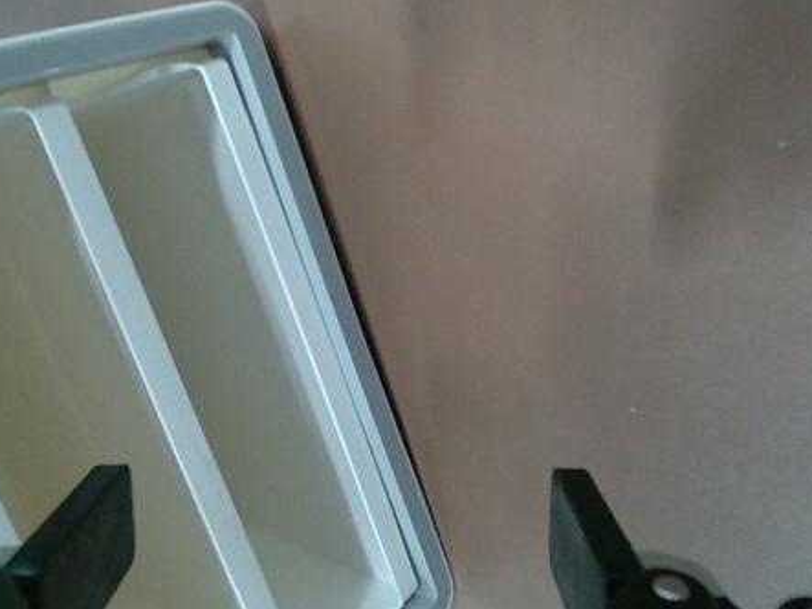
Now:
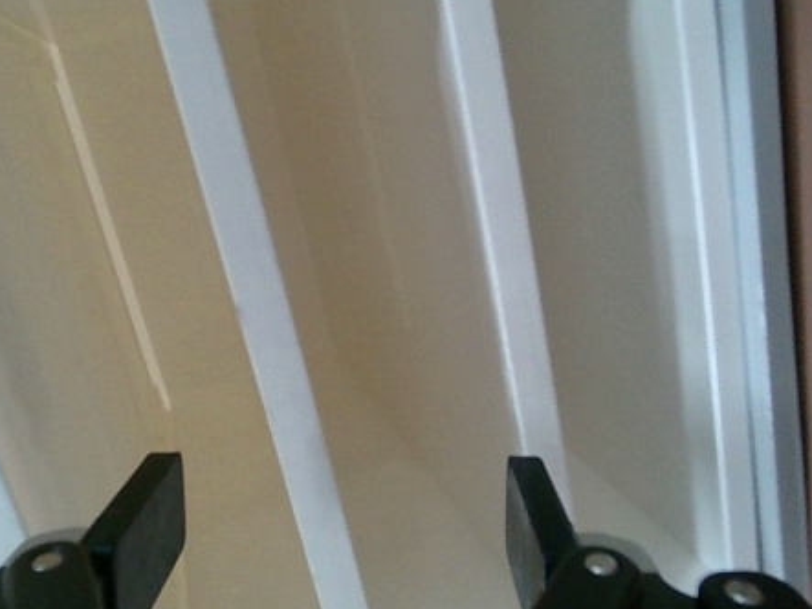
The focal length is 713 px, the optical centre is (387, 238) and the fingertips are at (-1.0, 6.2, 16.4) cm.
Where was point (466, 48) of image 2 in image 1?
[94, 238]
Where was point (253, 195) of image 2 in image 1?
out of view
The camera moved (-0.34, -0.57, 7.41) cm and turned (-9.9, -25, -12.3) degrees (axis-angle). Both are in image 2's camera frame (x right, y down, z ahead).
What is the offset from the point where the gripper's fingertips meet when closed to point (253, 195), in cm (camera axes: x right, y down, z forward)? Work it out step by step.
Same point in image 1: out of view, so can't triangulate
Depth by eye ≈ 15.6 cm
Right of the camera = (x - centre x) × depth / focal length = (253 - 387) × 15.6 / 713 = -2.9 cm
Down from the camera = (y - centre y) × depth / focal length = (195 - 238) × 15.6 / 713 = -0.9 cm
Offset = (right, down, depth) - fingertips = (-2.9, -0.9, 15.6) - (-1.0, 6.2, 16.4) = (-1.9, -7.1, -0.8) cm
Would closing now pinch that exact spot? no
